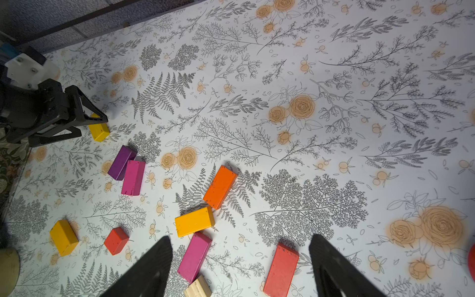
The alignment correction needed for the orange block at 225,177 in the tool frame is 2.4 cm left and 6.8 cm down.
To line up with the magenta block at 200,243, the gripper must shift left.
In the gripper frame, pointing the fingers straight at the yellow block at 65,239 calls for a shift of 34.0 cm left and 20.1 cm down.
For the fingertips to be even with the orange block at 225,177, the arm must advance 15.6 cm.
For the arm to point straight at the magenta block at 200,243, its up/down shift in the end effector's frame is 14.6 cm down.
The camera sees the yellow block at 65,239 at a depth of 32.2 cm.
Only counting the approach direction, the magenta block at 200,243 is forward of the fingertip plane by 10.5 cm.
